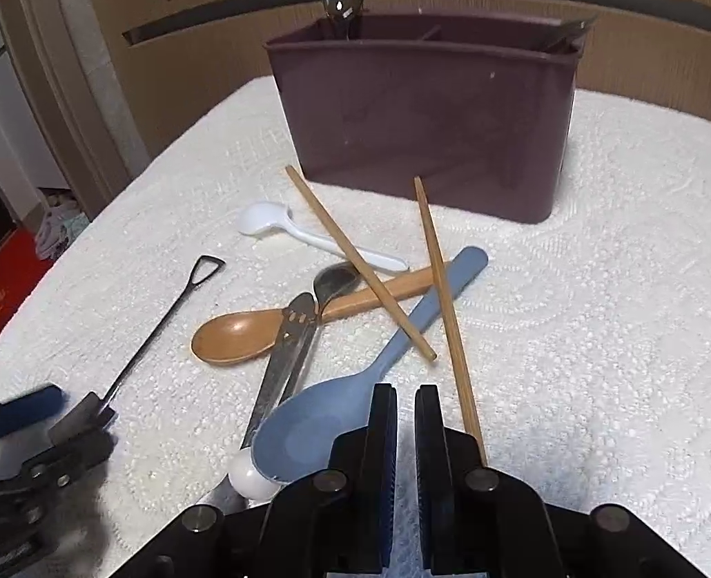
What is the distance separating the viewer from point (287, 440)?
0.514ft

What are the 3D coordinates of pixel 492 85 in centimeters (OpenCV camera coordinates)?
(6.5, -10.1, 18.4)

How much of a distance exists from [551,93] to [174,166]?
33.2 centimetres

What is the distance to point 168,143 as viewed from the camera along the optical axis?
70.2cm

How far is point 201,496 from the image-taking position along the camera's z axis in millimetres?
162

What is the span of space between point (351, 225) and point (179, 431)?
0.513ft

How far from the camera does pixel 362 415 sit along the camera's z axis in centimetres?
17.2

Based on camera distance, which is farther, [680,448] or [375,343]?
[375,343]

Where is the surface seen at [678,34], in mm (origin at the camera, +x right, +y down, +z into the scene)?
(301, -249, 263)

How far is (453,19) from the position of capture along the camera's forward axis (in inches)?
9.09

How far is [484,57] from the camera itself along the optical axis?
0.17 metres

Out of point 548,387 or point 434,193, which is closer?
point 548,387

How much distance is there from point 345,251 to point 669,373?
0.595ft

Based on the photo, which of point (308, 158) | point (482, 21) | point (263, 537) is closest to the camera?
point (263, 537)

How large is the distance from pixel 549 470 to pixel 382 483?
8.9 centimetres

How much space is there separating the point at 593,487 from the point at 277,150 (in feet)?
1.09

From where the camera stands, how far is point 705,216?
0.695ft

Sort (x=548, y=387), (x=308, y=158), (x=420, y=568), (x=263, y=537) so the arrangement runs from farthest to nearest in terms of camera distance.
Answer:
(x=308, y=158)
(x=548, y=387)
(x=420, y=568)
(x=263, y=537)

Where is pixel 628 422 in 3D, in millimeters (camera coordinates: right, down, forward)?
(113, 58, 145)

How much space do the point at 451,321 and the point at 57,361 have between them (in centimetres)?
25.2

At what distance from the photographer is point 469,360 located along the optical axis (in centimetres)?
18.4

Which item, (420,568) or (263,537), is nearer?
(263,537)

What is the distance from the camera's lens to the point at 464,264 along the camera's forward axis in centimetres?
21.6
